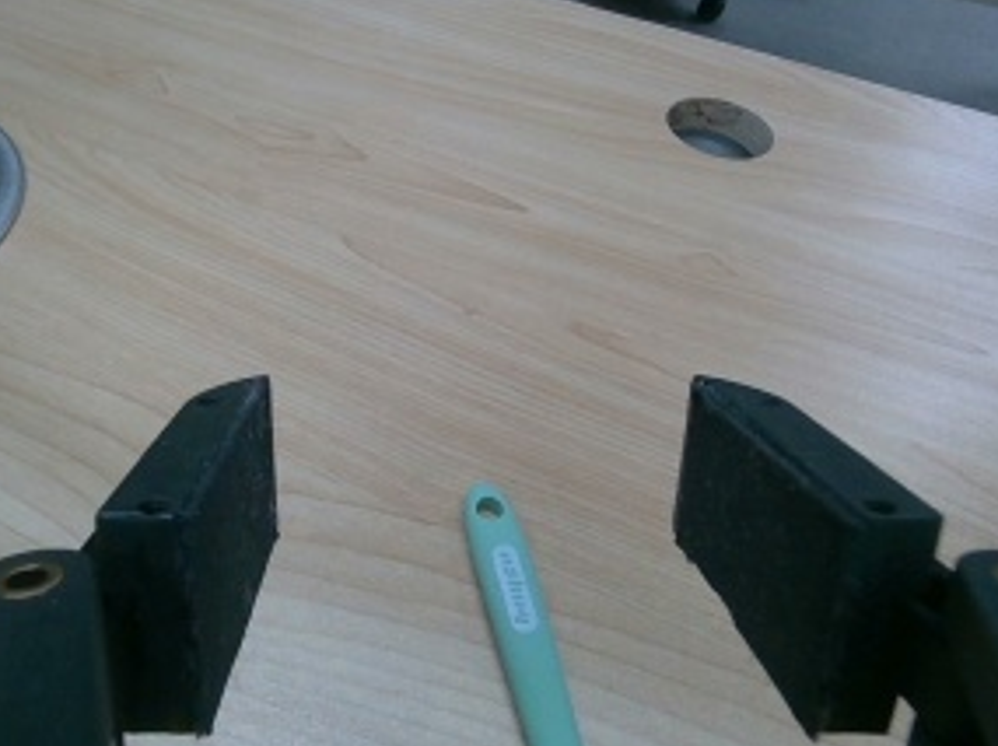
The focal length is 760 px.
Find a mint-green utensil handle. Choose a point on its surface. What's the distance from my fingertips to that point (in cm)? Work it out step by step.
Where the fingertips would meet: at (475, 425), depth ≈ 11.2 cm
Mint-green utensil handle: at (527, 646), depth ≈ 18.8 cm
Forward = object depth − fingertip depth = 18.8 − 11.2 = 7.6 cm
Right of the fingertips ≈ 1.9 cm
Down from the fingertips ≈ 5.9 cm
Total distance = √(forward² + right² + down²) = √(7.6² + 1.9² + 5.9²) = 9.8 cm
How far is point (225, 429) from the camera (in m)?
0.087
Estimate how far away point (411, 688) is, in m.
0.187
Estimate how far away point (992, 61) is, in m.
1.629
